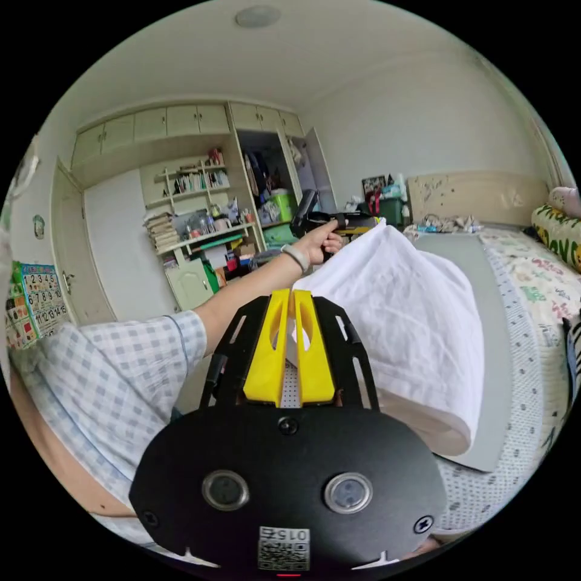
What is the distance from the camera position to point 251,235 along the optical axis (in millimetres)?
2656

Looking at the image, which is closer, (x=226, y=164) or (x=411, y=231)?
(x=411, y=231)

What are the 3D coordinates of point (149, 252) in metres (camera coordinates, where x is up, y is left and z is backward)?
(0.674, 2.252, -2.174)

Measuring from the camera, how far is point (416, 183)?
5.950 feet

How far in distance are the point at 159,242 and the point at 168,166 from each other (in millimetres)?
1683

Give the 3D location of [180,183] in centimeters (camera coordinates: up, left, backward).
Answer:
(185.2, 181.4, -216.2)

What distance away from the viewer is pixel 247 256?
2581 mm

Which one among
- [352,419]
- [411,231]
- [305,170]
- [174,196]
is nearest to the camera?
[352,419]

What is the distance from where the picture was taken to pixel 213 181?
8.229ft

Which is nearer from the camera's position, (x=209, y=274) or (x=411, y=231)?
(x=411, y=231)

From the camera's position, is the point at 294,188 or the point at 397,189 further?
the point at 294,188

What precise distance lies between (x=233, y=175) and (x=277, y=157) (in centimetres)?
103.1

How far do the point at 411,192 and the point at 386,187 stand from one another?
0.413 metres

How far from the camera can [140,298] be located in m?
2.145

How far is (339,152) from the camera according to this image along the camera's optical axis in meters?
2.450

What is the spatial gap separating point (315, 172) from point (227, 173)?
1.747 meters

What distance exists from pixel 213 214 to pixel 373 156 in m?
2.898

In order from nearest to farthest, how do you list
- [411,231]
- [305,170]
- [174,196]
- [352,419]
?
[352,419], [411,231], [174,196], [305,170]

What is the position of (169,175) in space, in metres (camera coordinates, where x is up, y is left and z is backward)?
(1.999, 2.022, -2.055)

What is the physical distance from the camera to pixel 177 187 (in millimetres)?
2178

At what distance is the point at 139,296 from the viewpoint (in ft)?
7.020

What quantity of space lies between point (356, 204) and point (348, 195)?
1.939ft

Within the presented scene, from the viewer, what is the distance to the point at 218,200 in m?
2.737
